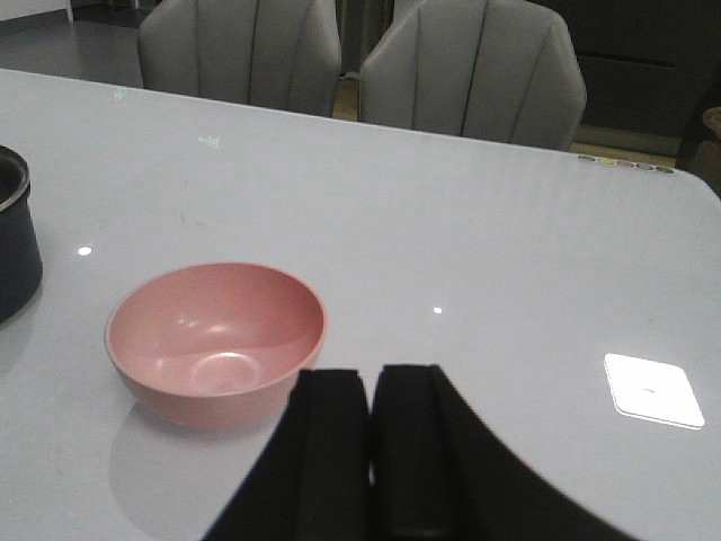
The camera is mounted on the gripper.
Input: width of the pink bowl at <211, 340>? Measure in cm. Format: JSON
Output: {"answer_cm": 13.0}
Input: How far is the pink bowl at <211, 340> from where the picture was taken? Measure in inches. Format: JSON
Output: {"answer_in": 15.8}
